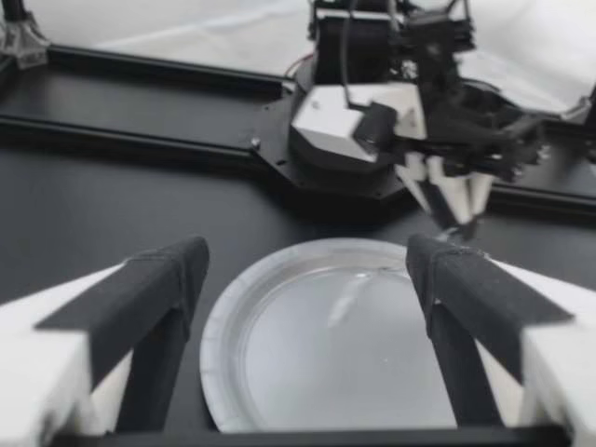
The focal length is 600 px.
is pixel (64, 116) more distant from the lens than pixel (295, 224)
Reply YES or NO.
Answer: YES
Compute the depth of pixel (223, 199) in camera coordinates.
Answer: 23.5 inches
how far apart pixel (208, 148) and pixel (295, 224)
Answer: 5.4 inches
